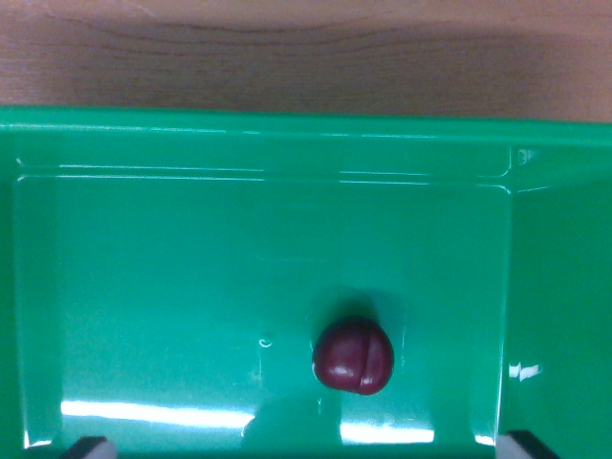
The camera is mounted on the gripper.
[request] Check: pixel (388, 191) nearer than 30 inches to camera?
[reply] yep
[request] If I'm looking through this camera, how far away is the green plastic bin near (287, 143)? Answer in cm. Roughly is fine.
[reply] Its depth is about 29 centimeters.
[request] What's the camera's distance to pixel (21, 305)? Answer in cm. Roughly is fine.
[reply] Around 40 centimeters.
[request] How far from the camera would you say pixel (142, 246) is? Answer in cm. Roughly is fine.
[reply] It's about 40 centimeters away.
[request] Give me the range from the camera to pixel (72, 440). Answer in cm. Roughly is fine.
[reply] I'd estimate 42 centimeters.
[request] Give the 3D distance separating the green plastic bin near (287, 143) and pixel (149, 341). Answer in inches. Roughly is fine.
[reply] That's roughly 8 inches.
